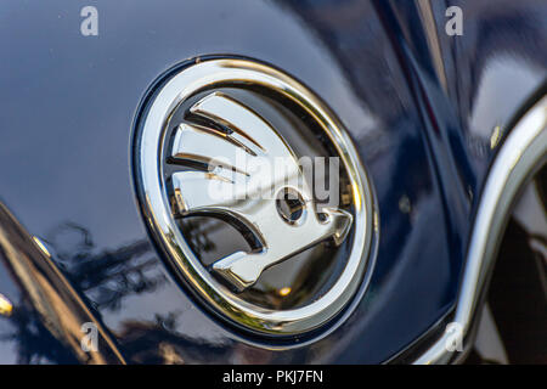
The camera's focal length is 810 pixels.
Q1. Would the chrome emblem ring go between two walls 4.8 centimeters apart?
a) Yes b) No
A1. b

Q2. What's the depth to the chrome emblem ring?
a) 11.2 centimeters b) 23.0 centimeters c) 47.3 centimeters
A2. b

